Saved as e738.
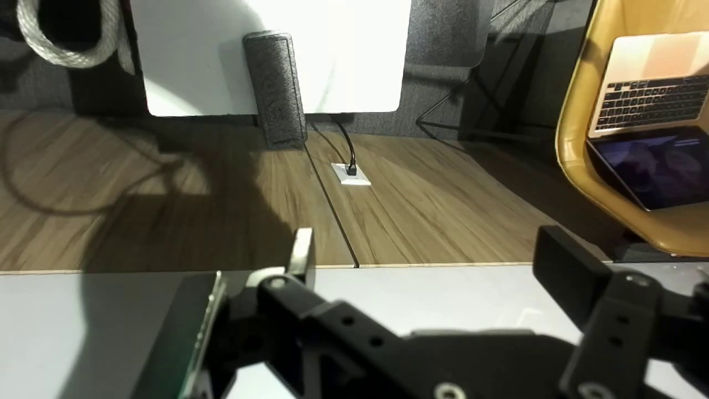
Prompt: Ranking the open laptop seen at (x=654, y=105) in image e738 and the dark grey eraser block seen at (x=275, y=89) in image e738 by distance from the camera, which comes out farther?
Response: open laptop

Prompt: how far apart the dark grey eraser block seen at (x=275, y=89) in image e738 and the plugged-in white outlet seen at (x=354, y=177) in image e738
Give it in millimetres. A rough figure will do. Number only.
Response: 698

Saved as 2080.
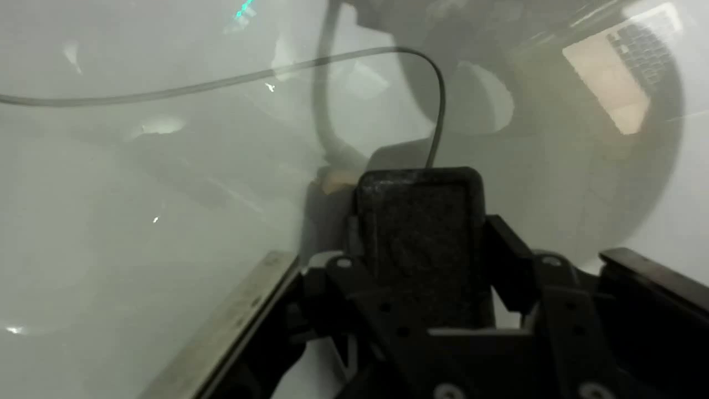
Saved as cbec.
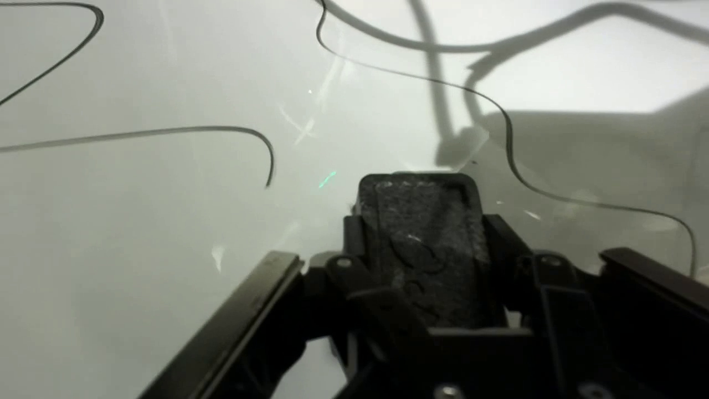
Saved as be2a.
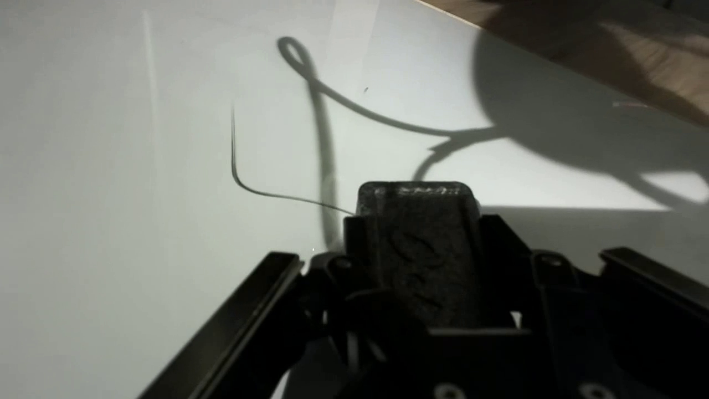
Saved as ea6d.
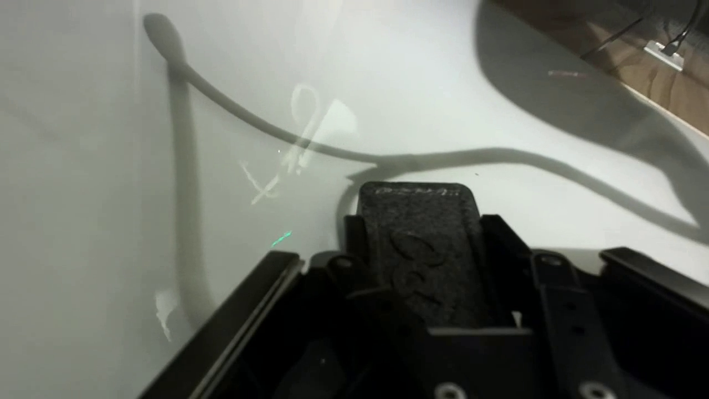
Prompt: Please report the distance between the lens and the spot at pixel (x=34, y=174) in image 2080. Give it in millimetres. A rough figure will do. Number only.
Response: 153

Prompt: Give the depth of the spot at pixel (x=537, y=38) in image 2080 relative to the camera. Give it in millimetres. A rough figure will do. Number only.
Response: 239

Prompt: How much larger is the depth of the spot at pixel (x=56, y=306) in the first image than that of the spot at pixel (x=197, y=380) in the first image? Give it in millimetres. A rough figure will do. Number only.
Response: 467

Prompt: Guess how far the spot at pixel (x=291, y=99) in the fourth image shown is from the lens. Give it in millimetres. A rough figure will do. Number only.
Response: 300

